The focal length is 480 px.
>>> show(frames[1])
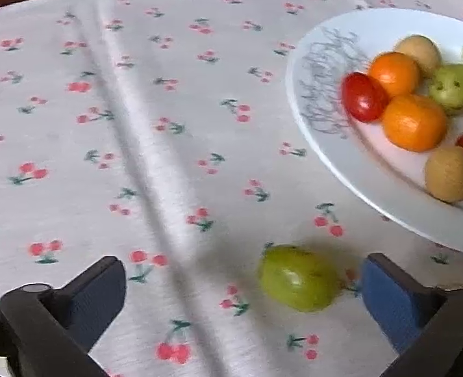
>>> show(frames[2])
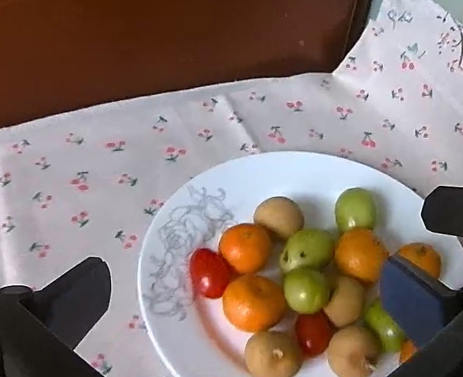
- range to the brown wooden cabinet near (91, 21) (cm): 32.2
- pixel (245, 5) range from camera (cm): 36.5
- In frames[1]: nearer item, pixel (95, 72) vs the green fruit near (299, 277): green fruit near (299, 277)
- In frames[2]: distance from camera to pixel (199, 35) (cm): 37.0
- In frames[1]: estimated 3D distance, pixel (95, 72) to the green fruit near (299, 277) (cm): 17.0
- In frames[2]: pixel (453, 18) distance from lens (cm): 33.6
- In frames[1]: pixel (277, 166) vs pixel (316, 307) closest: pixel (316, 307)
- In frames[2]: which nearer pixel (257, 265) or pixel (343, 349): pixel (343, 349)
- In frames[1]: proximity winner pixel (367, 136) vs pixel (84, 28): pixel (367, 136)
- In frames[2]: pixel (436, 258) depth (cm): 27.2
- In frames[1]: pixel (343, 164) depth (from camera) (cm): 21.4
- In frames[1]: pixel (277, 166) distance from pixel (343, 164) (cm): 3.3
